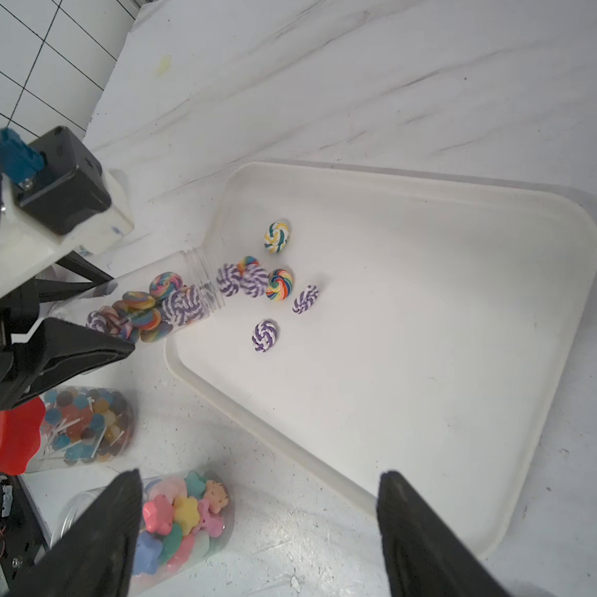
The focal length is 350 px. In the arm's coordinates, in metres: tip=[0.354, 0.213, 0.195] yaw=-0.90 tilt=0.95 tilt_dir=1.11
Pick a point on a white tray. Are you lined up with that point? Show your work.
White tray: pixel (408, 379)
Where the gripper would land if lowered vertically: (391, 457)
Error right in the picture ≈ 0.018 m
Error up in the picture ≈ 0.048 m
Picture right, in the arm's axes = (cos(yaw), sin(yaw)) = (cos(-0.90), sin(-0.90)) = (0.622, -0.783)
Picture up, in the arm's axes = (-sin(yaw), cos(yaw)) = (0.783, 0.622)
Move = error right * picture right + error up * picture up = 0.018 * (0.622, -0.783) + 0.048 * (0.783, 0.622) = (0.049, 0.016) m
Target = tip + move = (0.354, 0.213) + (0.049, 0.016) = (0.403, 0.229) m
Distance to move = sqrt(0.049^2 + 0.016^2) = 0.052 m
Lined up (within 0.02 m)? 0.052 >= 0.02, so no
